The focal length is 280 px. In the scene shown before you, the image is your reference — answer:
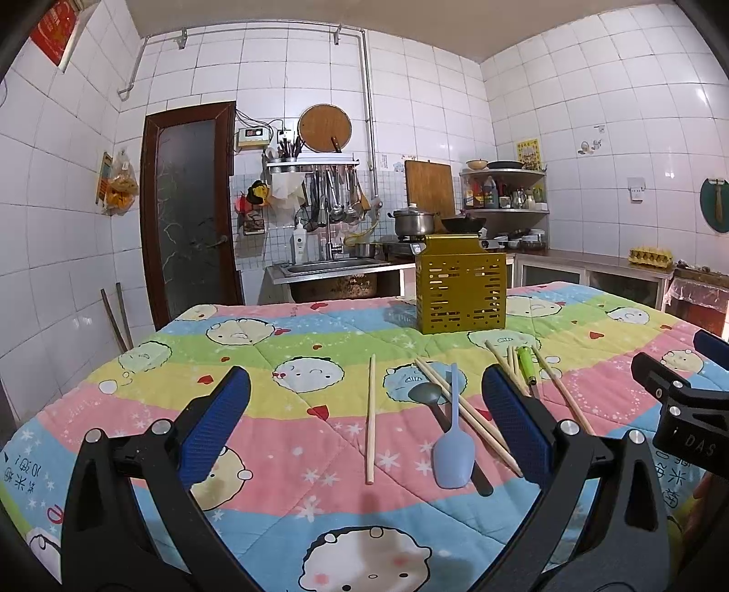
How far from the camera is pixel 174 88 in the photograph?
46.98 inches

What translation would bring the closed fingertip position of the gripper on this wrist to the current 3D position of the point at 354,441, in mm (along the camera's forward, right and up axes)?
(86, -8, -95)

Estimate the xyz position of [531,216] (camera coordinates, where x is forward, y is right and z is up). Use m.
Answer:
(2.027, 1.418, 0.621)

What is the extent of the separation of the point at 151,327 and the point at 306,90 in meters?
1.897

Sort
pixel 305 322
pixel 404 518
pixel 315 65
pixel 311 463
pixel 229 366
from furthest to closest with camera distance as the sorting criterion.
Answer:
1. pixel 315 65
2. pixel 305 322
3. pixel 229 366
4. pixel 311 463
5. pixel 404 518

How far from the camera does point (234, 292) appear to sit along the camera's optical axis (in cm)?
163.1

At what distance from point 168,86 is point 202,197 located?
0.930 meters

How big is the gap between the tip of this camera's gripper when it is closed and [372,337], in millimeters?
326

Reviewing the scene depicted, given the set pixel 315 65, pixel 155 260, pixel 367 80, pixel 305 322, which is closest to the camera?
pixel 305 322

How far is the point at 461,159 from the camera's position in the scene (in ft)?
6.918

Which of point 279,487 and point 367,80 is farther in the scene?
point 367,80

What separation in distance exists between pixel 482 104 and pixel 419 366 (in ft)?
9.220

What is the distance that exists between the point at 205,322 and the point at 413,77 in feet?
7.733

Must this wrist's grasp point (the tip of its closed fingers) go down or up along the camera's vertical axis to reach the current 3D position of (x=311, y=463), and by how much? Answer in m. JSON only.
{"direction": "down", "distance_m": 0.104}

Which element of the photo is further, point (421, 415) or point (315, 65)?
point (315, 65)

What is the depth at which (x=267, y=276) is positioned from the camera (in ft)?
5.543

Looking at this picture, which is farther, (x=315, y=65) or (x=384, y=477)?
(x=315, y=65)

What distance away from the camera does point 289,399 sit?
11.21 inches

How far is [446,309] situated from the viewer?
0.446 metres

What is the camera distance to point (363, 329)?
19.06 inches

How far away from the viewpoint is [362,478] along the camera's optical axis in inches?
6.83

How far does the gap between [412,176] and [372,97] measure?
687mm

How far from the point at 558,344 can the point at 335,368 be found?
329 millimetres

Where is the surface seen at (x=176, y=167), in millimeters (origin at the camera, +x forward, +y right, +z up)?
(1358, -1185, 772)

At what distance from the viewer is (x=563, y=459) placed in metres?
0.047

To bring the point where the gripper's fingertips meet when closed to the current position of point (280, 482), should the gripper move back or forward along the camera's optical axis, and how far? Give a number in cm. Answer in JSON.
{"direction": "forward", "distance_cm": 3.9}

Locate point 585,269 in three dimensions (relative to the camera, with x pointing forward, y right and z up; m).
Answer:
(1.205, 1.222, 0.111)
